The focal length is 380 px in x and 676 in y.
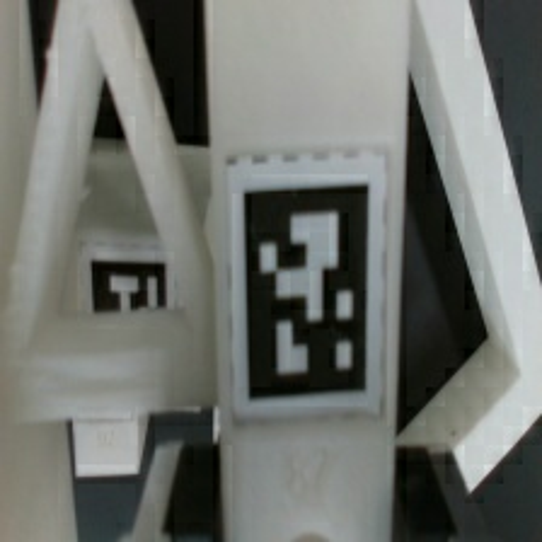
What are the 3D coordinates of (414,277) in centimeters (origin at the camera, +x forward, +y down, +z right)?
(21.1, 0.3, 7.7)

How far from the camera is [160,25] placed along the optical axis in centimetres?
18.8

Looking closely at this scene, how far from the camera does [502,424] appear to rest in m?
0.199

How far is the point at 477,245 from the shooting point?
190 millimetres

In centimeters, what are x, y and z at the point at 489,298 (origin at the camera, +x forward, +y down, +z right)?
(19.9, 0.9, 11.1)

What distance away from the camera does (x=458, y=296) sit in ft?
0.704

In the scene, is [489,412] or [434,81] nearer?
[434,81]

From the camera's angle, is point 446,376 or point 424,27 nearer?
point 424,27

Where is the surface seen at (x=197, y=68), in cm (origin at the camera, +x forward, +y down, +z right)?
(19.1, -5.5, -3.9)

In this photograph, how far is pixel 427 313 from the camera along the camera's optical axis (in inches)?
8.47

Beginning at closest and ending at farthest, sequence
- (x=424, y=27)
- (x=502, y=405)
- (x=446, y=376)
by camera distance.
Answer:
(x=424, y=27) < (x=502, y=405) < (x=446, y=376)

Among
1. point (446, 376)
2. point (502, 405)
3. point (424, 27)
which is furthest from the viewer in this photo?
point (446, 376)

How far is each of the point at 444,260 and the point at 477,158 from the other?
0.144 ft

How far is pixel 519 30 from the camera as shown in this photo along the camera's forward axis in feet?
0.668

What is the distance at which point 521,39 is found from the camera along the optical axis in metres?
0.204

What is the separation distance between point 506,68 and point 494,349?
0.085 m

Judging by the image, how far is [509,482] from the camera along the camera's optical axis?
9.49 inches

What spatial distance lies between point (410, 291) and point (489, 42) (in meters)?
0.084

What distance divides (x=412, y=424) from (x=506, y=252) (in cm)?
7.5

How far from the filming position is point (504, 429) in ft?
0.654

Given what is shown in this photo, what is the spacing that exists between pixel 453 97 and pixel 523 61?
67mm

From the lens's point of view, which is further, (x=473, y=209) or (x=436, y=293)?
(x=436, y=293)

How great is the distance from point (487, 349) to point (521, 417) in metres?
0.026
